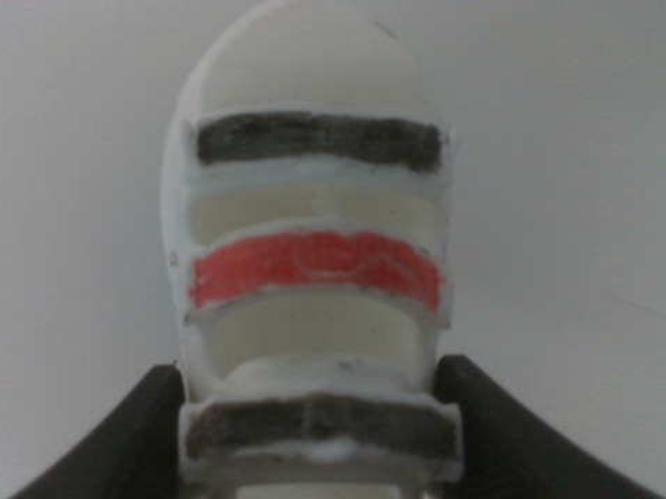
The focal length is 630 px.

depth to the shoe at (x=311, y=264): 100 mm.
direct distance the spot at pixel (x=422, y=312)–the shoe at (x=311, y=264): 25 mm.
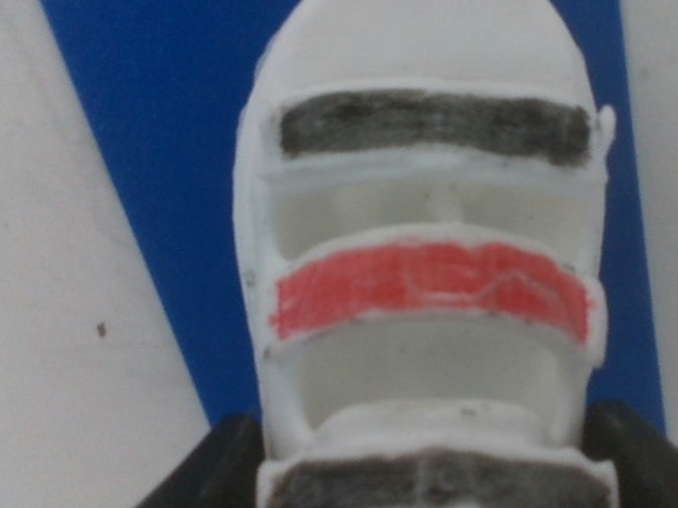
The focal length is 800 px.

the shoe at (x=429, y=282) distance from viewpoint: 87 mm.
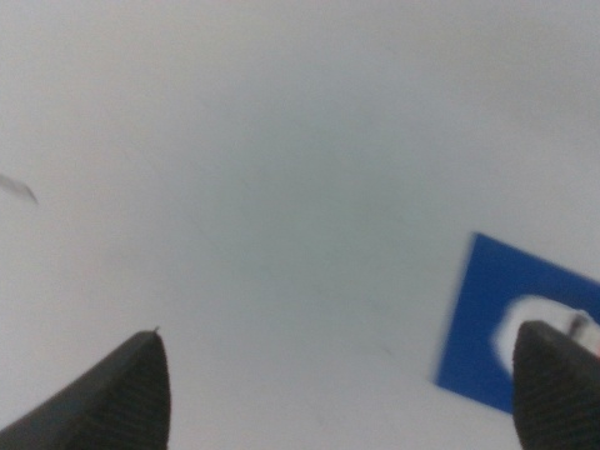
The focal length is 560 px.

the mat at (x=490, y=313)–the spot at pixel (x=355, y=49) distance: 196 mm.
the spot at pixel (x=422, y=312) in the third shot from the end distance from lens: 112 mm.
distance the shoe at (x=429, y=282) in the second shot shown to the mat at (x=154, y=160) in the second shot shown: 83 mm.
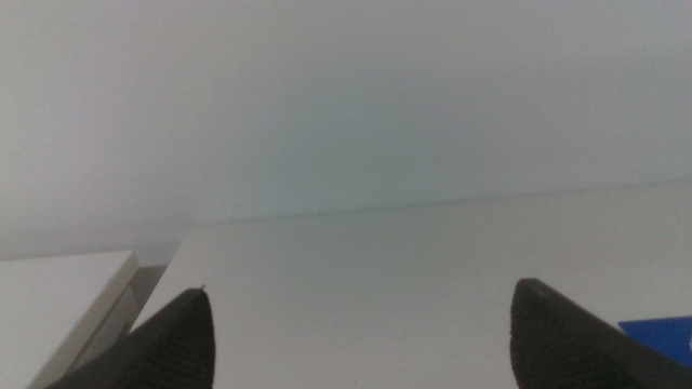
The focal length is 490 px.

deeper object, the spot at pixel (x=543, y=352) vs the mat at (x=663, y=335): The mat at (x=663, y=335).
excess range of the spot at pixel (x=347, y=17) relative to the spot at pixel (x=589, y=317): 463 mm.
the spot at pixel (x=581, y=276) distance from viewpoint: 475 mm.
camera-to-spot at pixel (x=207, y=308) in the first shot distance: 98 mm.
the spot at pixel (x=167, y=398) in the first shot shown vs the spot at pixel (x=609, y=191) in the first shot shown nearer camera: The spot at pixel (x=167, y=398) in the first shot shown.
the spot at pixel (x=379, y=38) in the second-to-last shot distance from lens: 386 mm.
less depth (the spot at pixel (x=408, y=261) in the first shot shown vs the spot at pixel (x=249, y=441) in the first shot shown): The spot at pixel (x=249, y=441) in the first shot shown.
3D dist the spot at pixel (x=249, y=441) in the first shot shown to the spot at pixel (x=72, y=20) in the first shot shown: 188 mm.
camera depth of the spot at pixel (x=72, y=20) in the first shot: 218 mm.
